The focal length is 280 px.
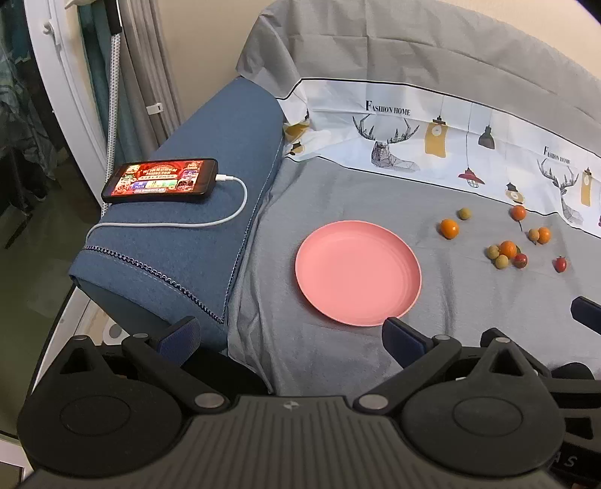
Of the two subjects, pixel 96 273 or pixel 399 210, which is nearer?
pixel 96 273

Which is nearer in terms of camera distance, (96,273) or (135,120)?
(96,273)

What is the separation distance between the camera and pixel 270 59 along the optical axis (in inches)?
23.61

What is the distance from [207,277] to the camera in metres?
0.324

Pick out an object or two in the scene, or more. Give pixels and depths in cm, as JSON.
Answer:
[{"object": "empty pink plate", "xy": [357, 272], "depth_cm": 44.0}, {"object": "lit phone", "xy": [161, 180], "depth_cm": 33.4}, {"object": "blue sofa armrest", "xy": [194, 254], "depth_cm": 31.0}]

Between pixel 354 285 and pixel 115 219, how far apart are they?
355 millimetres

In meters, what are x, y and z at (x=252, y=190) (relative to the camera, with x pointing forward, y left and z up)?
(0.470, 0.070, 0.104)

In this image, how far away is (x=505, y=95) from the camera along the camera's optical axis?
1.744 ft

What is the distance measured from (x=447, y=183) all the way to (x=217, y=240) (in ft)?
1.819

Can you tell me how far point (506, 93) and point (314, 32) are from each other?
566 mm

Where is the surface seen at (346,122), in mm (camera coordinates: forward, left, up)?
(703, -146, 356)

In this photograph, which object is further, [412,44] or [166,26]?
[166,26]

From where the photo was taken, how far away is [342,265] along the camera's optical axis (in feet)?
1.478

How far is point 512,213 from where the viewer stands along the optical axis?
0.518 m

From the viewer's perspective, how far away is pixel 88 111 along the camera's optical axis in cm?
70.9

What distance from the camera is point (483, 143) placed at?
626mm

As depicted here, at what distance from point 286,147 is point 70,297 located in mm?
953

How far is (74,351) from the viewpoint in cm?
7.0
